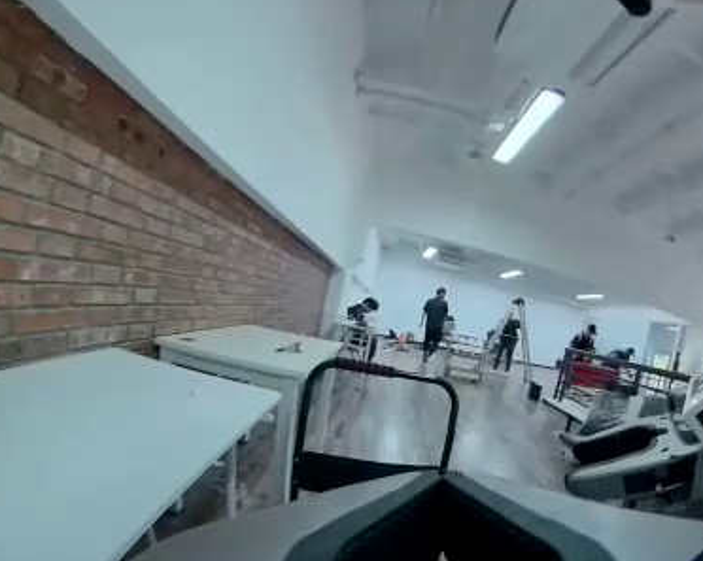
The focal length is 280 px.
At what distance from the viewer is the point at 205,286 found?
4.315ft

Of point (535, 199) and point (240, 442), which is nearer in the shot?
point (240, 442)

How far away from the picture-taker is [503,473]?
1.522 m

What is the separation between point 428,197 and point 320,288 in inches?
74.72

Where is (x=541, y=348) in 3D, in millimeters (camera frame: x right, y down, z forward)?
(3342, 1140, 4206)

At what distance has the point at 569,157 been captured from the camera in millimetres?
2860

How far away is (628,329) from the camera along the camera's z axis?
3.301m

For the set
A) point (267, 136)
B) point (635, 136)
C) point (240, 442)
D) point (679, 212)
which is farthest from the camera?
point (679, 212)

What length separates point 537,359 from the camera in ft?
13.752

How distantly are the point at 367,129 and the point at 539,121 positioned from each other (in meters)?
1.848

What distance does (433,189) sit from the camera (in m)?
3.838

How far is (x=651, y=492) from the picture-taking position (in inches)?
4.02

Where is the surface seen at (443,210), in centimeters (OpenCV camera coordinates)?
(120.9, -99.1, 378.5)

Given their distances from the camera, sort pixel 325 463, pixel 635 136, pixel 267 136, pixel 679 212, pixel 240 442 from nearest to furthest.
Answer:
pixel 325 463 → pixel 267 136 → pixel 240 442 → pixel 635 136 → pixel 679 212

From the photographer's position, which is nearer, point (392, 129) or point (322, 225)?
point (322, 225)

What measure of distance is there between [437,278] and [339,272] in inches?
92.29

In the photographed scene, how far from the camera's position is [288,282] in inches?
93.82

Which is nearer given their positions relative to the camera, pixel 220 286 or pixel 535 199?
pixel 220 286

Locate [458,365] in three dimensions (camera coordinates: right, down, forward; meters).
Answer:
(1.894, 1.522, 4.719)

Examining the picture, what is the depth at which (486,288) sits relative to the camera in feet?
17.119

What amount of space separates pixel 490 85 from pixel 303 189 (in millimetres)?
2017

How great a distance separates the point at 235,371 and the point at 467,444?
1.995 m

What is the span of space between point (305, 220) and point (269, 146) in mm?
753
